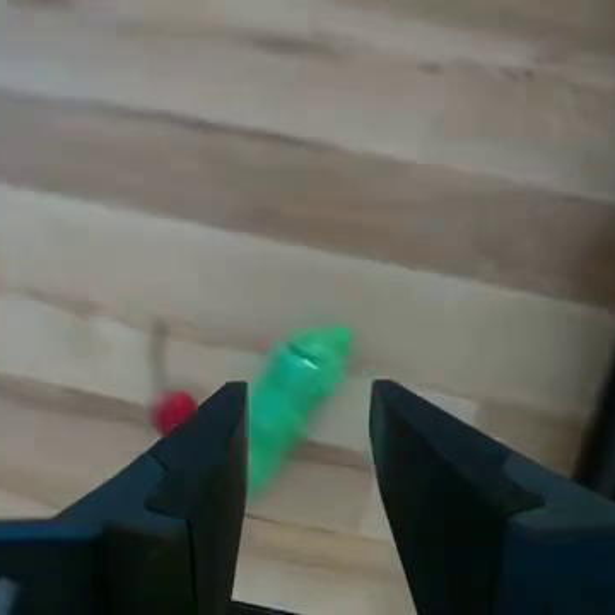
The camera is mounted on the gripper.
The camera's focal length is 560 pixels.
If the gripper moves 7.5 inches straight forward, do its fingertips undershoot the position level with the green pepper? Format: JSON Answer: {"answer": false}
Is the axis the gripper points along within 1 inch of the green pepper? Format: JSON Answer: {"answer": false}
